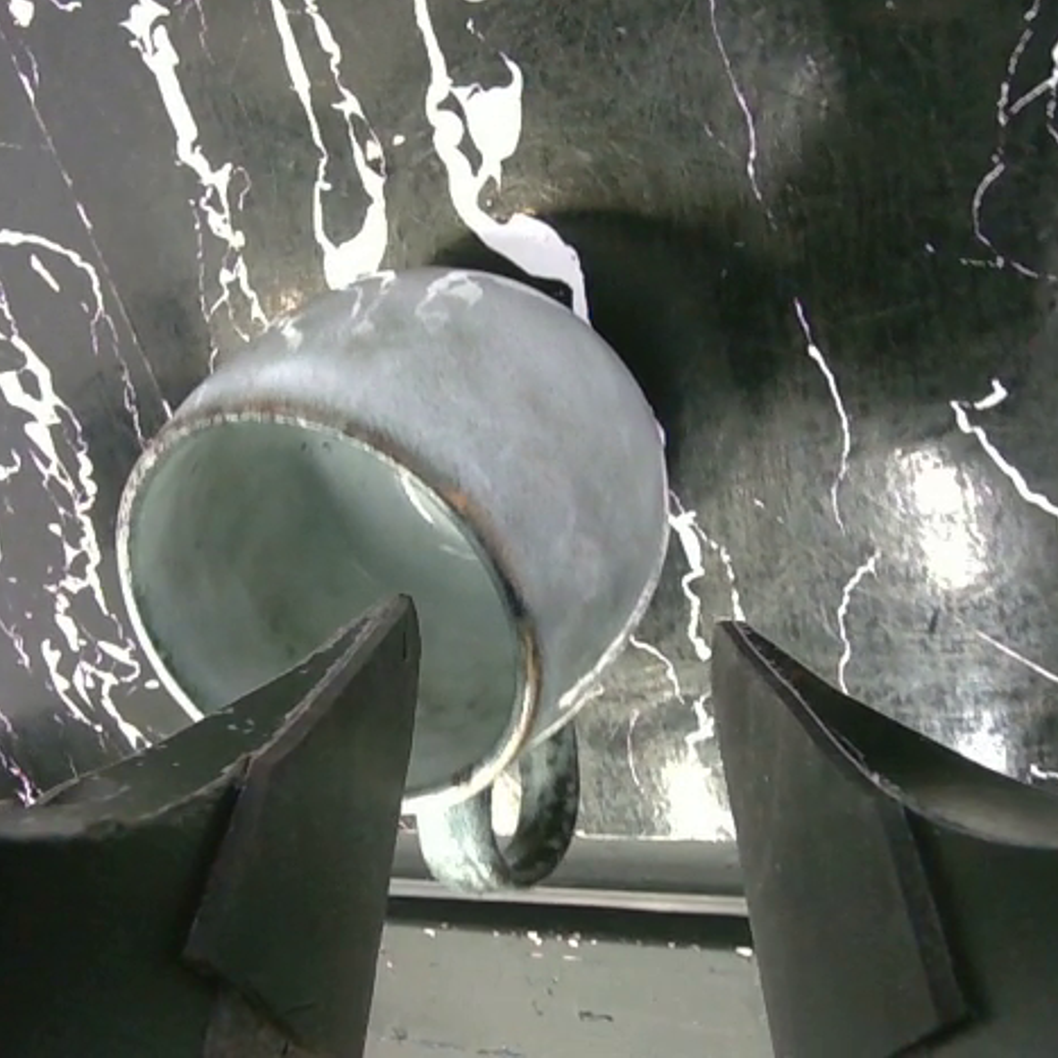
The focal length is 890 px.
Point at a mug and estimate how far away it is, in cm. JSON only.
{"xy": [433, 436], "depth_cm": 13.2}
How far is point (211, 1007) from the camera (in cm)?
6.8
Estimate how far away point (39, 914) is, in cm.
4.8
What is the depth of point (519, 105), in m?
0.185
